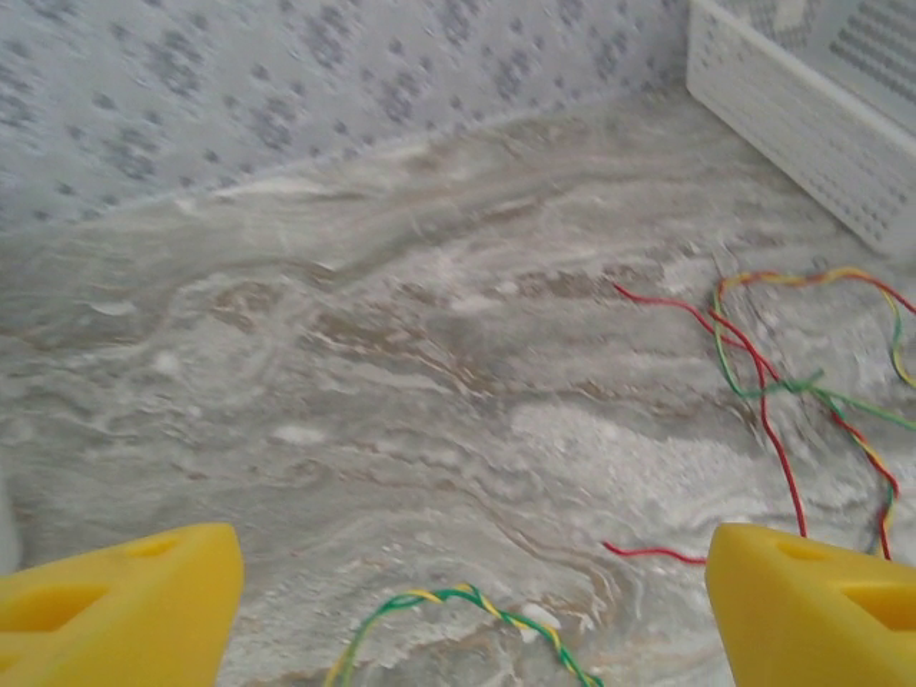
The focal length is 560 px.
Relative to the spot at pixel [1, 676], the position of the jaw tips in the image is higher.
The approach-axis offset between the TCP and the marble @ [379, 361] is 28 centimetres.
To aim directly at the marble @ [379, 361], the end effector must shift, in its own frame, down.
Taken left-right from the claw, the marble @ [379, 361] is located 6 centimetres to the left.
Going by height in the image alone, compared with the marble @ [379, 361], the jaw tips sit lower.
